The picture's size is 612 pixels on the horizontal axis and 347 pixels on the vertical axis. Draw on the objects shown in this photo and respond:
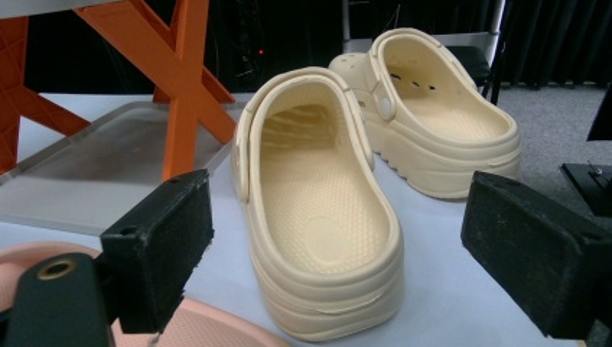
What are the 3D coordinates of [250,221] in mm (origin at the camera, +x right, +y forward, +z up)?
(-32, 185, -29)

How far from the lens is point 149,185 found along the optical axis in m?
0.311

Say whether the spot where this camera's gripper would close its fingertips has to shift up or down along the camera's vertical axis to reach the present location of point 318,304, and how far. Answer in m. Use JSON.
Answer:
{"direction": "down", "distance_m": 0.054}

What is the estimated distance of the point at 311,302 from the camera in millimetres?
145

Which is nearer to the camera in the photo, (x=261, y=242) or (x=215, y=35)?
(x=261, y=242)

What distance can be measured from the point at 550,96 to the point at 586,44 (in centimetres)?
33.2

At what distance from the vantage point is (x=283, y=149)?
301 millimetres

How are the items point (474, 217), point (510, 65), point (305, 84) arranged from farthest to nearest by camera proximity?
point (510, 65) → point (305, 84) → point (474, 217)

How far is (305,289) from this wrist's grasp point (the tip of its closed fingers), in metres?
0.058

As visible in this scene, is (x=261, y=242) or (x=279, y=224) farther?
(x=279, y=224)

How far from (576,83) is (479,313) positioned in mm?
2332

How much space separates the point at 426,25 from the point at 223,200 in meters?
1.845

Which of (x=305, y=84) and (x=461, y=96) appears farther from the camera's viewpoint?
(x=461, y=96)

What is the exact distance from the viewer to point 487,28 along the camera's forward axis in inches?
65.62

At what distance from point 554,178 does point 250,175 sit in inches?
55.92

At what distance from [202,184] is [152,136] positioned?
14.19 inches

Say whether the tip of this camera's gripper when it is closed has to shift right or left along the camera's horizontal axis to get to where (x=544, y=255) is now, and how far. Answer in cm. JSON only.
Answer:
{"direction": "right", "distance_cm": 4.3}

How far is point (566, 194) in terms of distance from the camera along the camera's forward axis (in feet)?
3.696

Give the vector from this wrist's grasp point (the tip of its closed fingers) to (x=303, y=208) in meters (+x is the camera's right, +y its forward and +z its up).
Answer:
(-0.010, 0.102, -0.018)

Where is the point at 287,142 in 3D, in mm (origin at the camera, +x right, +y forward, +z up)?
(-17, 309, 30)

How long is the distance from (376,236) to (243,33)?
2.014m

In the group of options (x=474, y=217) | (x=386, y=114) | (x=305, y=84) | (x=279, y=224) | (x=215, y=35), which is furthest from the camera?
(x=215, y=35)

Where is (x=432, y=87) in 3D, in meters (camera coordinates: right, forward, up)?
(0.136, 0.336, 0.092)

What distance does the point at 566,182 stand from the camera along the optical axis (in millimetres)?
1178

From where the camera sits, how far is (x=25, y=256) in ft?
0.653

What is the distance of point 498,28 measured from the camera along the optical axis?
162.3 centimetres

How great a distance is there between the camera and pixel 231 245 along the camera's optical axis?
0.237 meters
